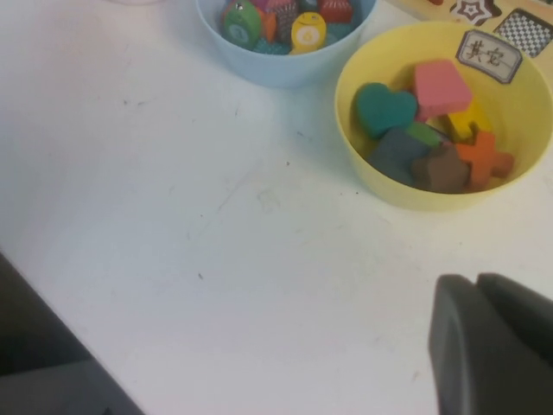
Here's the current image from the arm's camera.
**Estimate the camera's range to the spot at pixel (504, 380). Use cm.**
7.1

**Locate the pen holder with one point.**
Not found

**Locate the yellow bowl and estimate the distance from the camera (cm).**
(363, 164), 29.0 centimeters

